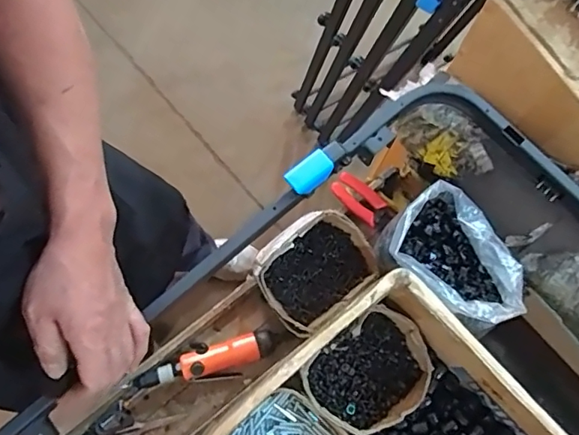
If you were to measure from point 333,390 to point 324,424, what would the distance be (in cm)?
4.7

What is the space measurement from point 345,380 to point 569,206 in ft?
1.19

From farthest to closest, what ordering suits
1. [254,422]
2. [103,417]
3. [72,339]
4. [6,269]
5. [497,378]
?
[103,417] > [254,422] > [497,378] > [72,339] > [6,269]

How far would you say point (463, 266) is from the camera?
0.68 meters

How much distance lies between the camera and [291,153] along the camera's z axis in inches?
65.55

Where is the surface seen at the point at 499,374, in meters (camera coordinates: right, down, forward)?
(0.242, 0.181, 0.592)

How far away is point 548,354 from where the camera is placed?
84.1 cm

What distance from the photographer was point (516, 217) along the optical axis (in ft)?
2.16

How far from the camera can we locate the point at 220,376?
2.547 ft

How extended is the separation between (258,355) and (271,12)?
4.677 ft

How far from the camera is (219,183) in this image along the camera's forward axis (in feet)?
5.21

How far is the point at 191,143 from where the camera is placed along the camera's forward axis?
159.5cm

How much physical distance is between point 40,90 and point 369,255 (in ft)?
1.64

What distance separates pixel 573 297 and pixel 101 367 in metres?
0.55

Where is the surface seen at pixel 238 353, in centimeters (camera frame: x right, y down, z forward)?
(-7.5, 20.2, 76.3)

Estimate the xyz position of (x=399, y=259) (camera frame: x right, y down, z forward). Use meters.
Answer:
(0.139, 0.053, 0.648)

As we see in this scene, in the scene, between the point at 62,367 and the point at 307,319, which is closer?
the point at 62,367

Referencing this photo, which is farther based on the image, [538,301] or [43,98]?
[538,301]

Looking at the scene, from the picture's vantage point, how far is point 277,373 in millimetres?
583

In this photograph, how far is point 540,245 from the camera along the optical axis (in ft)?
2.13

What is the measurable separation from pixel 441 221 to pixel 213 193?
39.36 inches

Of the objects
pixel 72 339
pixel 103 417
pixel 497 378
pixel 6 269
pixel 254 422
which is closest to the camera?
pixel 6 269

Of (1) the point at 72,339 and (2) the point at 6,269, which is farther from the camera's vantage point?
(1) the point at 72,339
